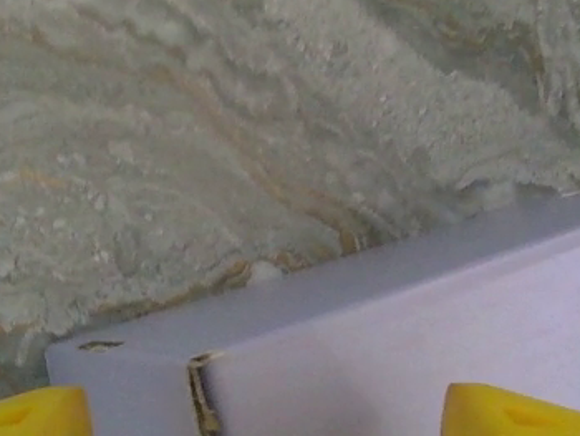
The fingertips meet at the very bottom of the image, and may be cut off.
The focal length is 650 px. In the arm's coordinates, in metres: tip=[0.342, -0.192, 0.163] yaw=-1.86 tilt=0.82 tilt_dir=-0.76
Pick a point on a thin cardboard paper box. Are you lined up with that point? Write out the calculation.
Thin cardboard paper box: at (267, 416)
Going straight down, the gripper lands at: (264, 423)
Error right in the picture ~ 0.000 m
Error up in the picture ~ 0.001 m
Picture right, in the arm's axes = (cos(yaw), sin(yaw)) = (cos(-1.86), sin(-1.86)) = (-0.285, -0.958)
Picture up, in the arm's axes = (-sin(yaw), cos(yaw)) = (0.958, -0.285)
Move = error right * picture right + error up * picture up = 0.000 * (-0.285, -0.958) + 0.001 * (0.958, -0.285) = (0.001, 0.000) m
Target = tip + move = (0.342, -0.192) + (0.001, 0.000) = (0.343, -0.192) m
Distance to move = sqrt(0.001**2 + 0.000**2) = 0.001 m
Lined up (within 0.02 m)? 0.001 < 0.02, so yes
